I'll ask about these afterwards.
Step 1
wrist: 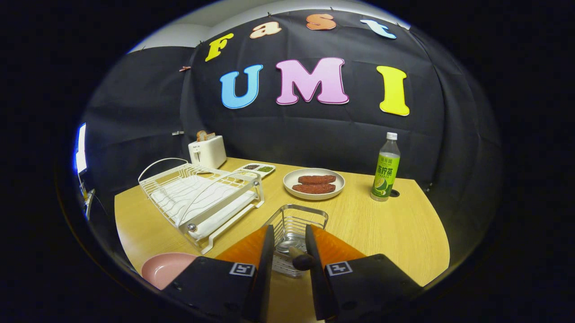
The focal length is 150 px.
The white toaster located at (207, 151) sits 21.8 inches from the camera.
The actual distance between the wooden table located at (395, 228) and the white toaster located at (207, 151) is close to 28.0 inches.
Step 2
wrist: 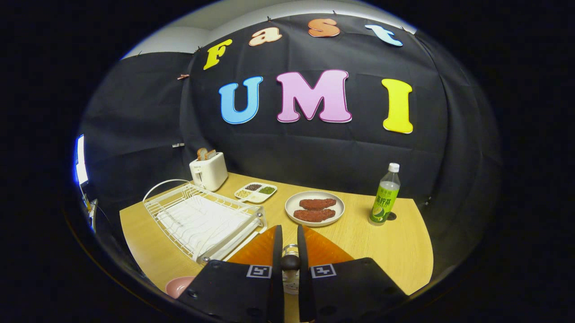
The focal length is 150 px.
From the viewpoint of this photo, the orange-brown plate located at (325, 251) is 3.5 inches away.
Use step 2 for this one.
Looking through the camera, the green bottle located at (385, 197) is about 12.6 inches away.
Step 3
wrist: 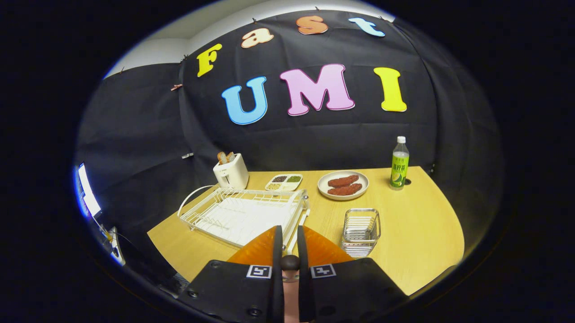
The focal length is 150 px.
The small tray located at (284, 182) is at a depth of 25.2 inches.
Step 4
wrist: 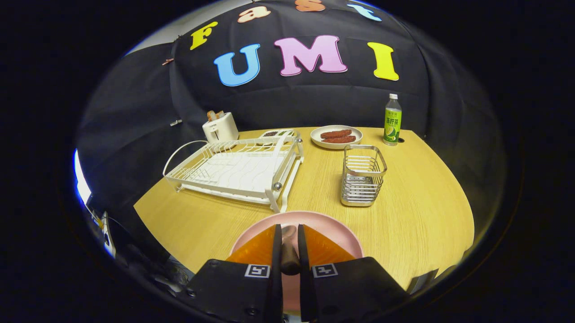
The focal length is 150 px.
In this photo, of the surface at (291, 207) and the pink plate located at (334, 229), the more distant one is the surface at (291, 207).
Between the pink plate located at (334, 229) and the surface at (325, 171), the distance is 8.0 inches.
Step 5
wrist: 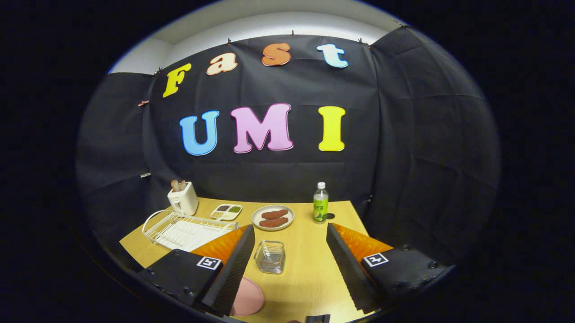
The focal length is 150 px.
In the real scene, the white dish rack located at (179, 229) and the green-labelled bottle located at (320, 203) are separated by 26.6 inches, point to point.
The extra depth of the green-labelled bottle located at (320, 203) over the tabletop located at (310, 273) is 8.6 inches.
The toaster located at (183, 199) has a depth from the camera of 22.7 inches.
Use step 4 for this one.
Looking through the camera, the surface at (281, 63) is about 21.8 inches away.
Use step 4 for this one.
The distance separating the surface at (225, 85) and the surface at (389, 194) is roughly 37.6 inches.
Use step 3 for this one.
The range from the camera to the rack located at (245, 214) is 18.8 inches.
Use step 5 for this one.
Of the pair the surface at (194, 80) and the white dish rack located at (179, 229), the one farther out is the surface at (194, 80).
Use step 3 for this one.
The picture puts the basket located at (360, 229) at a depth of 12.5 inches.
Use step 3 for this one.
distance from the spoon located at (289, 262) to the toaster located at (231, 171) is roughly 23.3 inches
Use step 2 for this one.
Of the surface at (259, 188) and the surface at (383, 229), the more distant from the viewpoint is the surface at (259, 188).
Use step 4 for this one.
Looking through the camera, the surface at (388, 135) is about 16.9 inches away.
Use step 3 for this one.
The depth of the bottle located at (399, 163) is 15.3 inches.
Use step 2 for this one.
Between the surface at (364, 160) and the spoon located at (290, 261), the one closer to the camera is the spoon located at (290, 261).
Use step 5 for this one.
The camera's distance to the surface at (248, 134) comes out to 29.9 inches.
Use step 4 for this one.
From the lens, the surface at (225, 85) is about 26.3 inches away.
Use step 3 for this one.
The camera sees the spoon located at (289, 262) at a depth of 3.1 inches.
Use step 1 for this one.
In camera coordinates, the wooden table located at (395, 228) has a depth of 9.4 inches.
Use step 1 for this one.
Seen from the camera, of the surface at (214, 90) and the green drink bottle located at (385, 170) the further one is the surface at (214, 90).
